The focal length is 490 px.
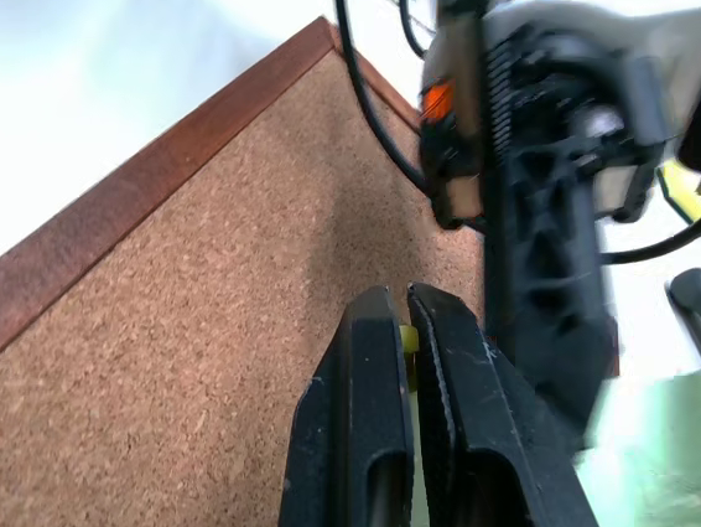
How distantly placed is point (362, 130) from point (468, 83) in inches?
5.66

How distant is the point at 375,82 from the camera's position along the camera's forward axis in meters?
0.283

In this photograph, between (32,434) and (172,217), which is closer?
(32,434)

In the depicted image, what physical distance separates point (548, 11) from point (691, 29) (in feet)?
0.124

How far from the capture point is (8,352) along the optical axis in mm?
117

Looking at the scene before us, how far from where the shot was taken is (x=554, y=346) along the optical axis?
9.6 cm

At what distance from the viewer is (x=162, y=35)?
200mm

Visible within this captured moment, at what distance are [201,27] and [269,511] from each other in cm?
19.9

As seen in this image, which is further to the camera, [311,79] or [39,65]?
[311,79]

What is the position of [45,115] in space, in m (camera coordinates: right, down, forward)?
(-0.096, -0.046, 0.151)

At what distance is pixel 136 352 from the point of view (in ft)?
0.448

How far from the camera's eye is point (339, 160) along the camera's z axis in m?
0.233

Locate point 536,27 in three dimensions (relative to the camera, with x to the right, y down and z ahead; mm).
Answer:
(47, -59, 120)

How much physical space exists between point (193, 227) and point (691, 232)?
192 millimetres

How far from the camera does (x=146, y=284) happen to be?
14.7 cm

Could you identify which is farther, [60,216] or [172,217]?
[172,217]

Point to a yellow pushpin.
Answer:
(406,337)

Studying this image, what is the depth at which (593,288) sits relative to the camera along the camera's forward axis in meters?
0.096
